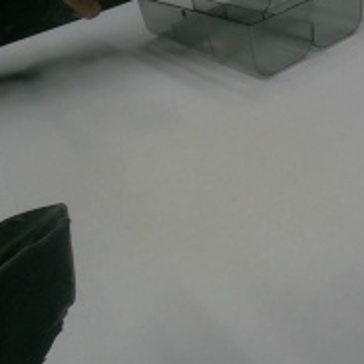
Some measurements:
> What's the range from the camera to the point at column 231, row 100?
31.7 cm
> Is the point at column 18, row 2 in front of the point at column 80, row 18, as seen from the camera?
yes
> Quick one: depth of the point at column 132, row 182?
26.8 cm
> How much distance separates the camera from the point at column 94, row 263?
22.1 cm
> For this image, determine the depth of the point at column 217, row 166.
25.8 cm
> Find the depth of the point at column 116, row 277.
21.0 cm
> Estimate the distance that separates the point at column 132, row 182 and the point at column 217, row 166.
5.3 cm
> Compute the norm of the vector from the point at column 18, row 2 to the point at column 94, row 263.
28.3 cm
